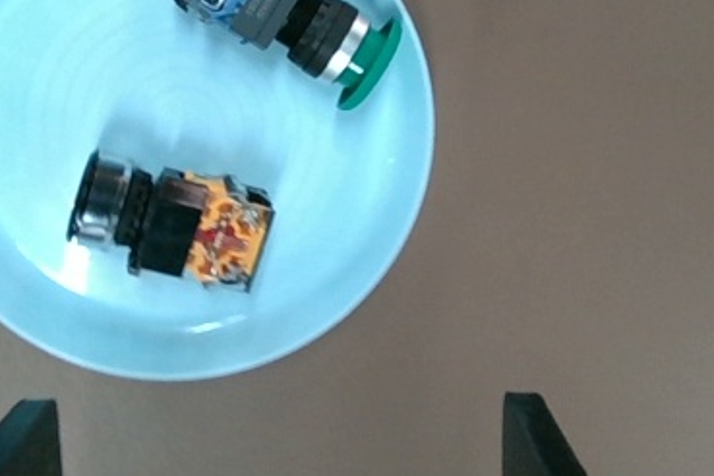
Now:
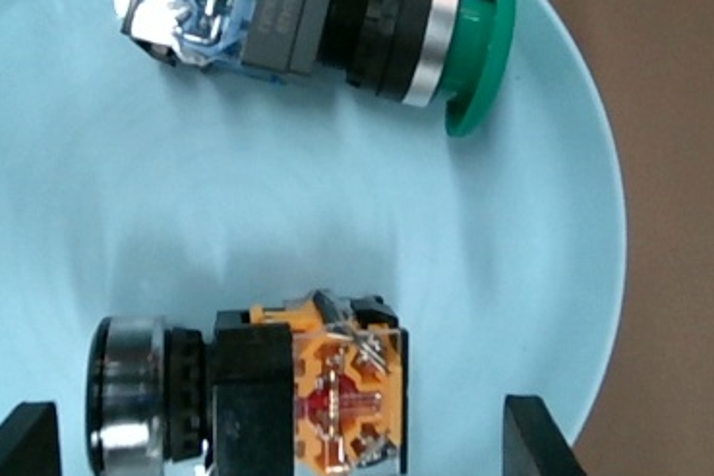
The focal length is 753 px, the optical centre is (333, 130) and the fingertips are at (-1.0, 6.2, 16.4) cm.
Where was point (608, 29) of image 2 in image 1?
[458, 72]
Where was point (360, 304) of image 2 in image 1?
[252, 189]
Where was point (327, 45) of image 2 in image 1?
[283, 32]
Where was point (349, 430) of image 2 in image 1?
[222, 257]
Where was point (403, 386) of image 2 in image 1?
[262, 242]
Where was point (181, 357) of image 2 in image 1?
[138, 185]
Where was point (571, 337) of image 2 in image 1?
[369, 251]
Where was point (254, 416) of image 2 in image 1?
[170, 231]
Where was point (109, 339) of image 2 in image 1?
[98, 163]
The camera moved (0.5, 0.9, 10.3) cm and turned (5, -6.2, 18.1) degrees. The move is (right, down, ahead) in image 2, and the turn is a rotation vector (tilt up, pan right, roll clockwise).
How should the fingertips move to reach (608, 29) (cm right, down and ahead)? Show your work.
Same point in image 1: (458, 72)
Lens distortion: small
Corrected for the turn = (458, 72) rotated by (-5, 6.2, -18.1) degrees = (527, 87)
Parallax in x = 527 - 608 = -81 px
Pixels from centre = 527 - 333 = 194 px
Depth = (focal length * move right - pixels from centre * move ahead) / parallax = (753 * 0.5 - 194 * 10.3) / (-81) = (376.5 - 1998.2) / (-81) = -1621.7 / (-81) = 20.0 cm
Right of the camera = (x - centre x) * depth / focal length = (608 - 333) * 20.0 / 753 = 7.3 cm
Down from the camera = (y - centre y) * depth / focal length = (29 - 130) * 20.0 / 753 = -2.7 cm
From the fingertips = (right, down, depth) - fingertips = (7.3, -2.7, 20.0) - (-1.0, 6.2, 16.4) = (8.3, -8.9, 3.6) cm
Is that point where the fingertips would close? no
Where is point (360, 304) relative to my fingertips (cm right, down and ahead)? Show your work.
Same point in image 1: (252, 189)
Lens distortion: small
Corrected for the turn = (252, 189) rotated by (-5, 6.2, -18.1) degrees = (365, 264)
Parallax in y = 264 - 304 = -40 px
Pixels from centre = 264 - 130 = 134 px
Depth = (focal length * move down - pixels from centre * move ahead) / parallax = (753 * 0.9 - 134 * 10.3) / (-40) = (677.7 - 1380.2) / (-40) = -702.5 / (-40) = 17.6 cm
Right of the camera = (x - centre x) * depth / focal length = (360 - 333) * 17.6 / 753 = 0.6 cm
Down from the camera = (y - centre y) * depth / focal length = (304 - 130) * 17.6 / 753 = 4.1 cm
From the fingertips = (right, down, depth) - fingertips = (0.6, 4.1, 17.6) - (-1.0, 6.2, 16.4) = (1.6, -2.1, 1.2) cm
Is that point where the fingertips would close? no
